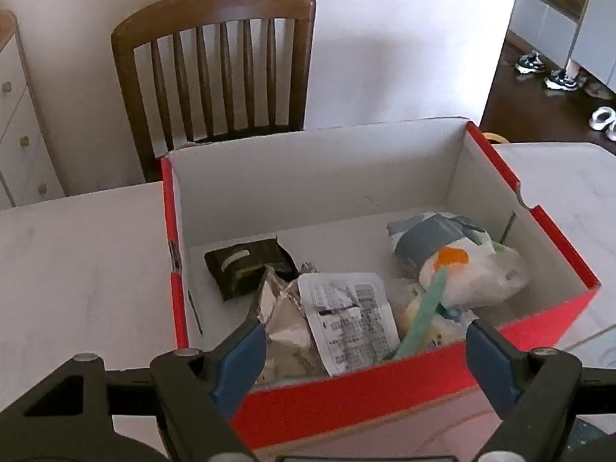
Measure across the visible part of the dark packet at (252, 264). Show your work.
Physical size ≈ 6.9 cm
Edges: (212, 278), (288, 253)
Size in pixels = √((288 − 212)² + (278 − 253)²) = 80 px
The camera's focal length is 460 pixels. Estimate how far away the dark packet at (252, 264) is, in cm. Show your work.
Distance = focal length × physical size / size in pixels = 460 × 6.9 / 80 = 39.7 cm
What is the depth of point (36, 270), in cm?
36.1
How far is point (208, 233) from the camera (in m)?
0.40
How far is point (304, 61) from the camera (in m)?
1.02
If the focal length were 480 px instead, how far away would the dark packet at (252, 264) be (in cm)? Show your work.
Distance = focal length × physical size / size in pixels = 480 × 6.9 / 80 = 41.4 cm
